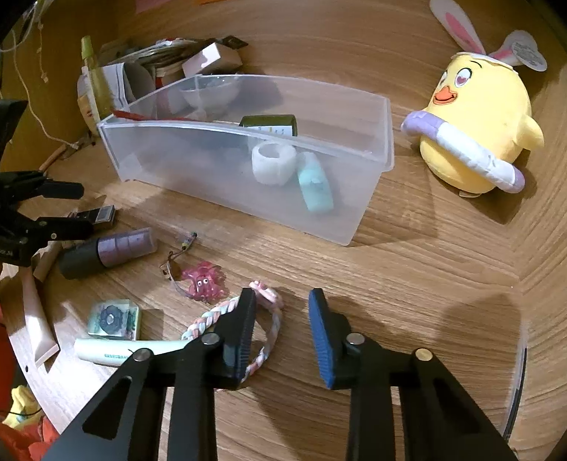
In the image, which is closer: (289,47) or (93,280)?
(93,280)

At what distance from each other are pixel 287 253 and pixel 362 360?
3.91 inches

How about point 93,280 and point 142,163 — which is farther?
point 142,163

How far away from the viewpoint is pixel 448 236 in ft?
0.557

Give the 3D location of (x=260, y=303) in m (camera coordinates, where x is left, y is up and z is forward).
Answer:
(0.013, -0.042, 0.127)

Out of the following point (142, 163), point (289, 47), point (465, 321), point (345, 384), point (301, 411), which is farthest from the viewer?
point (289, 47)

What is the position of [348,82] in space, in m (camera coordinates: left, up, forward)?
(-0.101, 0.228, 0.289)

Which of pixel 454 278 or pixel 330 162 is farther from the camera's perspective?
pixel 454 278

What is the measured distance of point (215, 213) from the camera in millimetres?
179

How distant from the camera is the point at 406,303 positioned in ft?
0.427

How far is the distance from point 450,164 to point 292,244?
179 millimetres

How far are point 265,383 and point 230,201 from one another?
5.17 inches

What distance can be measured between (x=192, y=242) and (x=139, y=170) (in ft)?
0.361

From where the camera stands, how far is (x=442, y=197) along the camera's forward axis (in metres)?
0.207

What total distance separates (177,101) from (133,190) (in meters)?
0.133

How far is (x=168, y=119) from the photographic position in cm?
24.0

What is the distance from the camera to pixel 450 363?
0.099 metres

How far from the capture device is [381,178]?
0.717 ft

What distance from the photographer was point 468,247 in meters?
0.162

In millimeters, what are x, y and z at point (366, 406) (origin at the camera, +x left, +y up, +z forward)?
(-22, -47, 44)

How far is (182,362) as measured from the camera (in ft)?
0.194

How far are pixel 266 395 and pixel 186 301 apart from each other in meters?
0.074

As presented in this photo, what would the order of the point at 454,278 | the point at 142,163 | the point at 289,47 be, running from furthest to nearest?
the point at 289,47 > the point at 142,163 > the point at 454,278
